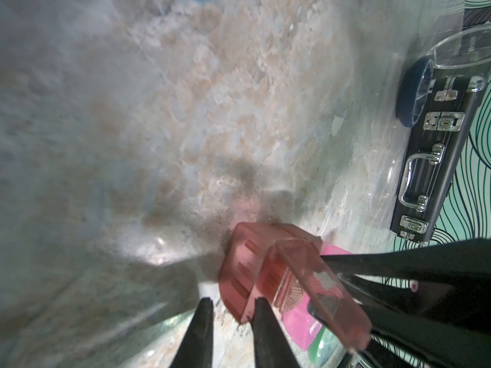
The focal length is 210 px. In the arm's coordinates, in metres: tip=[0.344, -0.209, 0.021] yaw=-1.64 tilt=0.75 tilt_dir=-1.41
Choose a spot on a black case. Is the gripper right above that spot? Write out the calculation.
Black case: pixel (436, 146)
Where the gripper would land: (231, 303)
Gap right in the image ≈ 0.412 m
Gap up in the image ≈ 0.033 m
Image right, in the arm's axes = (cos(yaw), sin(yaw)) = (cos(-1.64), sin(-1.64)) = (-0.069, -0.998)
Image up, in the arm's axes = (-sin(yaw), cos(yaw)) = (0.998, -0.069)
Move = gap right × image right + gap up × image up = 0.412 × (-0.069, -0.998) + 0.033 × (0.998, -0.069) = (0.005, -0.413) m
Goal = tip + move = (0.344, -0.209) + (0.005, -0.413) = (0.349, -0.622) m
Distance to move = √(0.005² + (-0.413)²) = 0.413 m
Lined up (within 0.02 m)? 0.413 ≥ 0.02, so no
